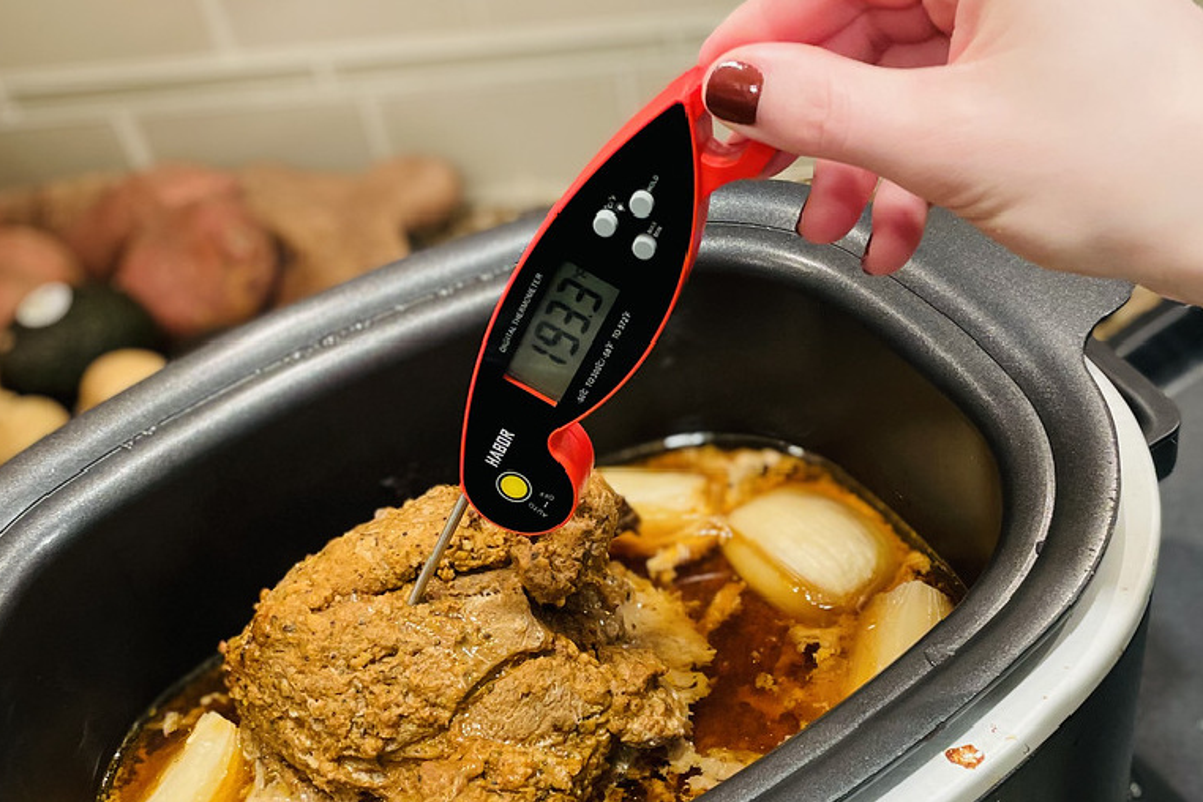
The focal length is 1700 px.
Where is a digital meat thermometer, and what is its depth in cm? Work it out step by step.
Position in the image: (586, 313)
Edge pixels: (415, 600), (700, 67)
Size in pixels = √((700 − 415)² + (600 − 67)²) = 604 px
Real size ≈ 18.3 cm
Depth = focal length × real size ÷ size in pixels = 1700 × 18.3 ÷ 604 = 51.5 cm
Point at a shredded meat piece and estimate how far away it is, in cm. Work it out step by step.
Position in the image: (464, 684)
Edge pixels: (231, 692), (700, 676)
Size in pixels = √((700 − 231)² + (692 − 676)²) = 469 px
Real size ≈ 15.7 cm
Depth = focal length × real size ÷ size in pixels = 1700 × 15.7 ÷ 469 = 56.9 cm
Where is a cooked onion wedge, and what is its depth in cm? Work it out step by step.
Position in the image: (810, 551)
Edge pixels: (730, 532), (894, 572)
Size in pixels = √((894 − 730)² + (572 − 532)²) = 169 px
Real size ≈ 6.3 cm
Depth = focal length × real size ÷ size in pixels = 1700 × 6.3 ÷ 169 = 63.4 cm
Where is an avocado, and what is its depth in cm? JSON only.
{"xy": [67, 338], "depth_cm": 88.5}
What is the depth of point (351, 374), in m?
0.628
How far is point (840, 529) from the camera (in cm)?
64.4
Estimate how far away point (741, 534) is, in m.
0.658
